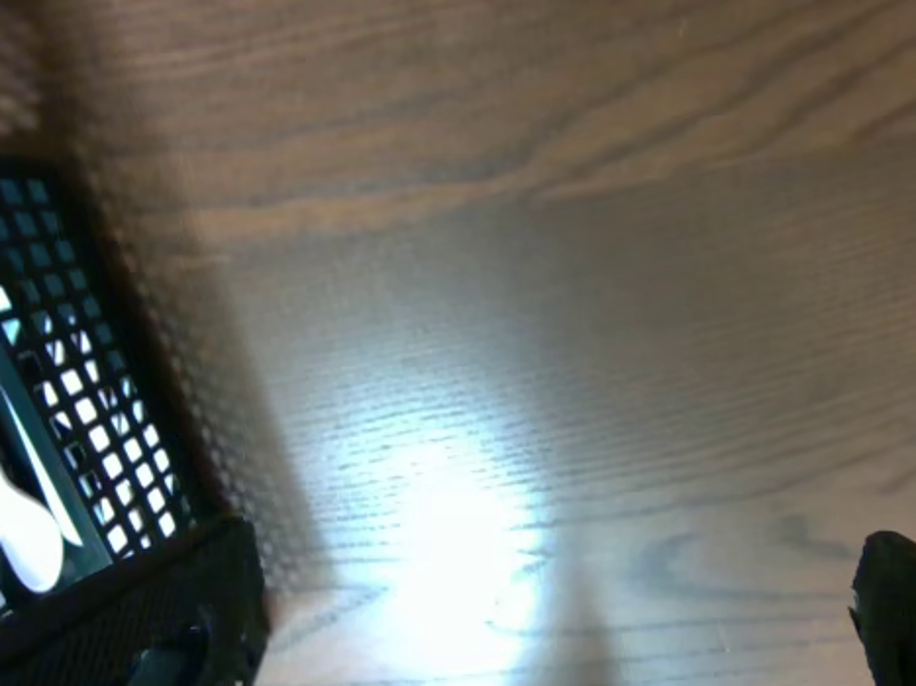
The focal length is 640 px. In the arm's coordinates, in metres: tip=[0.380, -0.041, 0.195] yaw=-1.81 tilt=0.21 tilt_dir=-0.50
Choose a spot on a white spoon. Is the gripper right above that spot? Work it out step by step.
White spoon: pixel (22, 522)
Where the gripper would land: (529, 315)
Gap right in the image ≈ -0.244 m
Gap up in the image ≈ -0.099 m
Image right, in the arm's axes = (cos(yaw), sin(yaw)) = (cos(-1.81), sin(-1.81)) = (-0.237, -0.972)
Image up, in the arm's axes = (-sin(yaw), cos(yaw)) = (0.972, -0.237)
Move = gap right × image right + gap up × image up = -0.244 × (-0.237, -0.972) + (-0.099) × (0.972, -0.237) = (-0.038, 0.261) m
Target = tip + move = (0.380, -0.041) + (-0.038, 0.261) = (0.342, 0.220) m
Length of the move = √((-0.038)² + 0.261²) = 0.264 m
Lined up (within 0.02 m)? 0.264 ≥ 0.02, so no
